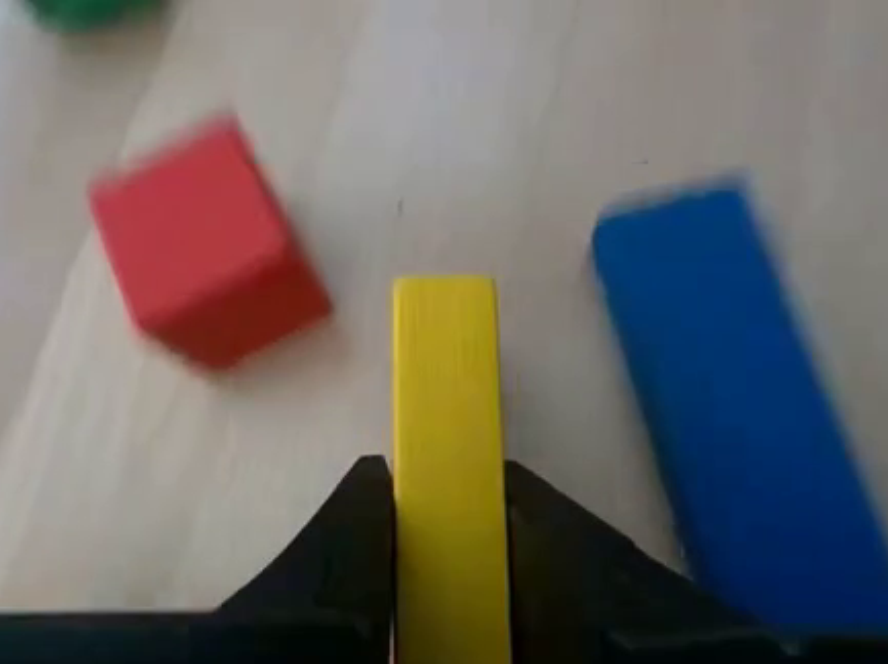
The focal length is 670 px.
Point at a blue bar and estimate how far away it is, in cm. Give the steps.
Position in the image: (743, 410)
Edges: (656, 458), (823, 391)
Span in the image = sqrt((823 - 656)^2 + (458 - 391)^2) = 180 px
Real span ≈ 2.6 cm
Depth = focal length * real span / span in the image = 670 * 2.6 / 180 = 9.7 cm
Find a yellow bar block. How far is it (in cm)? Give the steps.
Position in the image: (446, 390)
Edges: (395, 507), (506, 505)
Span in the image = sqrt((506 - 395)^2 + (507 - 505)^2) = 111 px
Real span ≈ 1.4 cm
Depth = focal length * real span / span in the image = 670 * 1.4 / 111 = 8.5 cm
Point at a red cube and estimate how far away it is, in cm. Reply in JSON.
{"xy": [206, 242], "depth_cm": 10.7}
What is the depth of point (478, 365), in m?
0.087
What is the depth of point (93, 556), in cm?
12.8
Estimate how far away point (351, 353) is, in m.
0.129
